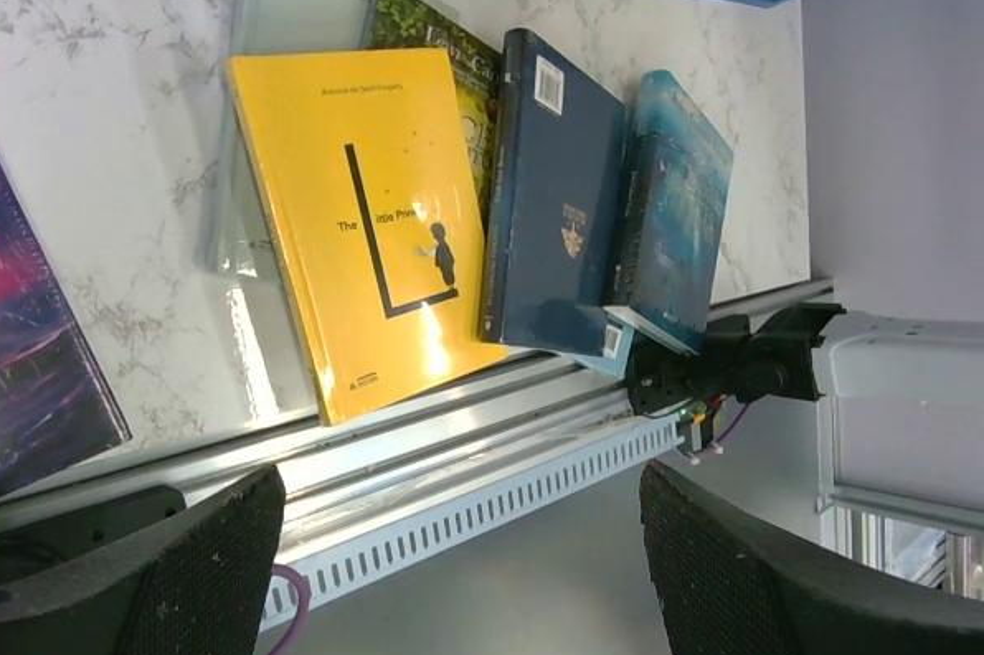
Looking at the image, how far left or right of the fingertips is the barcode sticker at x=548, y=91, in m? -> 0.063 meters to the right
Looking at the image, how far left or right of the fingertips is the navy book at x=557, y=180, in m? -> 0.071 meters to the right
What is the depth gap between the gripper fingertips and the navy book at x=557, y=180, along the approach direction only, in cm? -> 35.2 centimeters
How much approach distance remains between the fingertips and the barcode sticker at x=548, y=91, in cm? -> 38.4 centimeters
